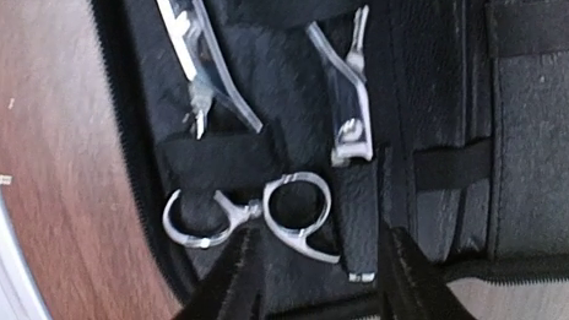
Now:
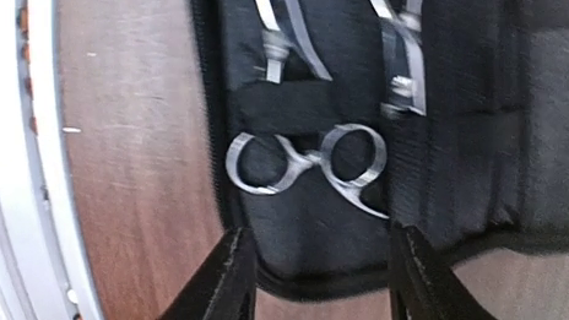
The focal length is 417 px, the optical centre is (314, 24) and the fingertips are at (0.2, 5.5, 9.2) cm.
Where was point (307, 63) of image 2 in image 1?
[236, 112]
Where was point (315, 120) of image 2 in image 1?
[251, 173]
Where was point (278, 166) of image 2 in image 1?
[218, 217]
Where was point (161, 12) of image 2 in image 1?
[74, 58]
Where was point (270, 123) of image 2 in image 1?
[202, 177]
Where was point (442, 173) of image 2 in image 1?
[399, 210]
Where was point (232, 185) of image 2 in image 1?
[169, 240]
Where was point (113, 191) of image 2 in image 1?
[54, 238]
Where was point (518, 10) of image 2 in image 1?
[487, 35]
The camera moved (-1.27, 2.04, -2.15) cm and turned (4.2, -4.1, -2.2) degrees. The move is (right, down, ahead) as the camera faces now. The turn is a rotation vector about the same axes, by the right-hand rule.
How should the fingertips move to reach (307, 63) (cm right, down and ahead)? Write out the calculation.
Same point in image 1: (236, 112)
Lens distortion: small
Corrected for the turn = (236, 112) rotated by (-4.2, 4.1, 2.2) degrees = (261, 141)
Disparity in y = 141 - 63 = 78 px
Pixels from centre = 141 - 24 = 117 px
Depth = (focal length · move down - pixels from centre · move ahead) / disparity = (417 · 2.04 - 117 · (-2.15)) / 78 = (850.68 - (-251.55)) / 78 = 1102.23 / 78 = 14.1 cm
Right of the camera = (x - centre x) · depth / focal length = (307 - 314) · 14.1 / 417 = -0.2 cm
Down from the camera = (y - centre y) · depth / focal length = (63 - 24) · 14.1 / 417 = 1.3 cm
From the fingertips = (right, down, depth) - fingertips = (-0.2, 1.3, 14.1) - (0.2, 5.5, 9.2) = (-0.4, -4.2, 4.9) cm
Is that point where the fingertips would close? no
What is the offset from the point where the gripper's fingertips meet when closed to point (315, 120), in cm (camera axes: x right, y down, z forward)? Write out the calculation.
Same point in image 1: (251, 173)
Lens distortion: small
Corrected for the turn = (251, 173) rotated by (-4.2, 4.1, 2.2) degrees = (273, 205)
Disparity in y = 205 - 120 = 85 px
Pixels from centre = 205 - 24 = 181 px
Depth = (focal length · move down - pixels from centre · move ahead) / disparity = (417 · 2.04 - 181 · (-2.15)) / 85 = (850.68 - (-389.15)) / 85 = 1239.83 / 85 = 14.6 cm
Right of the camera = (x - centre x) · depth / focal length = (315 - 314) · 14.6 / 417 = 0.0 cm
Down from the camera = (y - centre y) · depth / focal length = (120 - 24) · 14.6 / 417 = 3.4 cm
From the fingertips = (right, down, depth) - fingertips = (0.0, 3.4, 14.6) - (0.2, 5.5, 9.2) = (-0.2, -2.1, 5.4) cm
Is that point where the fingertips would close? no
